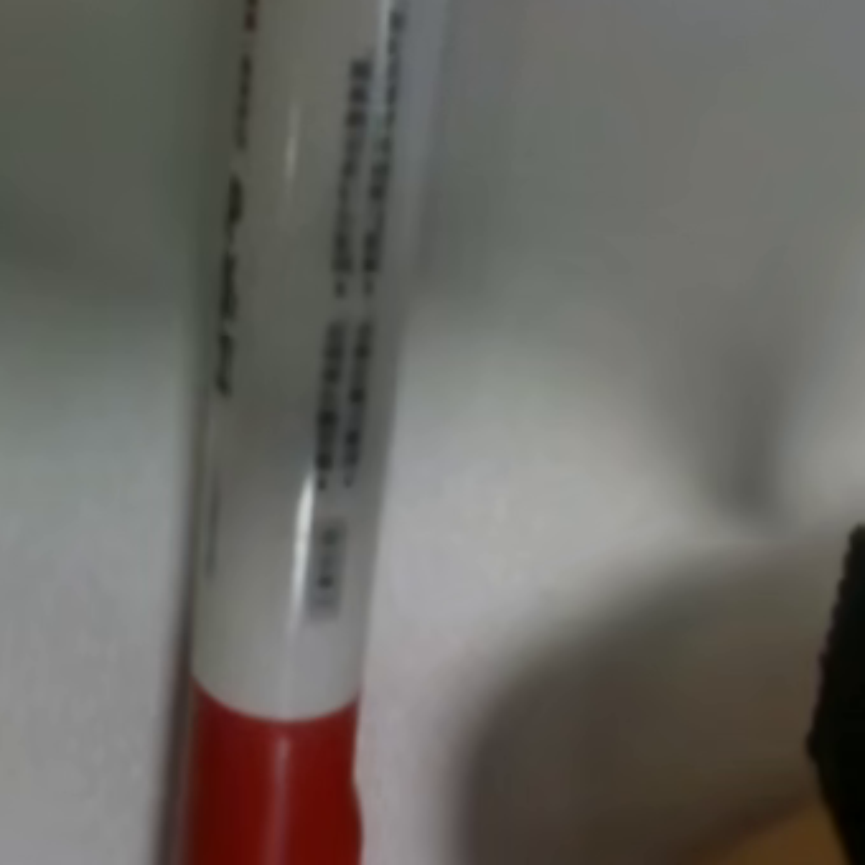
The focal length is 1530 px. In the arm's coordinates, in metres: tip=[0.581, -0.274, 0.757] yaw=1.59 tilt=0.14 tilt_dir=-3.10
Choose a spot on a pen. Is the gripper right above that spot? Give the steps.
Pen: pixel (319, 283)
Where the gripper would land: (280, 592)
Gap right in the image ≈ 0.004 m
Gap up in the image ≈ 0.028 m
Image right, in the arm's axes = (cos(yaw), sin(yaw)) = (cos(1.59), sin(1.59)) = (-0.019, 1.000)
Image up, in the arm's axes = (-sin(yaw), cos(yaw)) = (-1.000, -0.019)
Move = gap right × image right + gap up × image up = 0.004 × (-0.019, 1.000) + 0.028 × (-1.000, -0.019) = (-0.028, 0.003) m
New position = tip + move = (0.581, -0.274) + (-0.028, 0.003) = (0.553, -0.271) m
Length of the move = √((-0.028)² + 0.003²) = 0.028 m
Lined up (within 0.02 m)? 0.028 ≥ 0.02, so no
